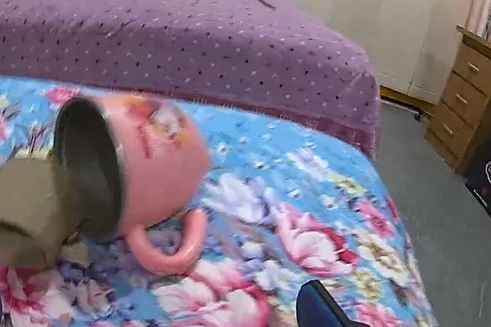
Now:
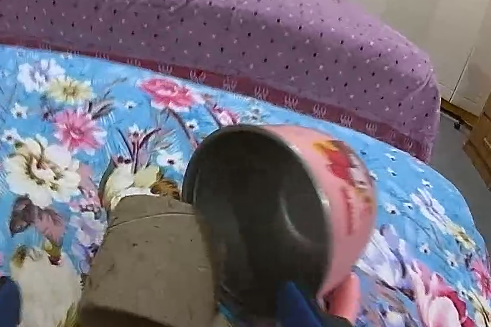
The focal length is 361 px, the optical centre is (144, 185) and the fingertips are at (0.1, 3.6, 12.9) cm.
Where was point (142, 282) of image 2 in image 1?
[4, 202]
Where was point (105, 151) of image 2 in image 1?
[10, 141]
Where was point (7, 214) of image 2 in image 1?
out of view
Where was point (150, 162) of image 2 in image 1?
[43, 145]
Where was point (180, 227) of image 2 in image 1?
[37, 170]
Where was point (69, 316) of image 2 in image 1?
out of view
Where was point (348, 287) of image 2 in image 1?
[191, 220]
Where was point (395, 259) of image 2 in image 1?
[258, 202]
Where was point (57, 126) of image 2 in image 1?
out of view
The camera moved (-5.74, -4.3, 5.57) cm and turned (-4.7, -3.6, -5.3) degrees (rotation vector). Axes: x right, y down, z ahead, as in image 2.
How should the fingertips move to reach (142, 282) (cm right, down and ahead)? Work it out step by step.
Match in image 1: (4, 202)
Lens distortion: small
Corrected for the turn = (4, 202) rotated by (4.7, 3.6, 5.3) degrees = (30, 161)
Parallax in y = 161 − 282 = -121 px
Pixels from centre = 161 − 185 = -24 px
Depth = (focal length × move down − pixels from centre × move ahead) ÷ parallax = (361 × (-4.3) − (-24) × 5.57) ÷ (-121) = (-1552.3 − (-133.68)) ÷ (-121) = -1418.62 ÷ (-121) = 11.7 cm
Right of the camera = (x − centre x) × depth ÷ focal length = (142 − 144) × 11.7 ÷ 361 = -0.1 cm
Down from the camera = (y − centre y) × depth ÷ focal length = (282 − 185) × 11.7 ÷ 361 = 3.1 cm
From the fingertips = (right, down, depth) − fingertips = (-0.1, 3.1, 11.7) − (0.1, 3.6, 12.9) = (-0.2, -0.5, -1.2) cm
Is that point where the fingertips would close? yes
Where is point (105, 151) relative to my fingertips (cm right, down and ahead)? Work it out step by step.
Match in image 1: (10, 141)
Lens distortion: too large to triangulate
Depth by eye ≈ 20.4 cm
Right of the camera = (x − centre x) × depth ÷ focal length = (105 − 144) × 20.4 ÷ 361 = -2.2 cm
Down from the camera = (y − centre y) × depth ÷ focal length = (151 − 185) × 20.4 ÷ 361 = -1.9 cm
From the fingertips = (right, down, depth) − fingertips = (-2.2, -1.9, 20.4) − (0.1, 3.6, 12.9) = (-2.3, -5.5, 7.5) cm
Is that point where the fingertips would close? no
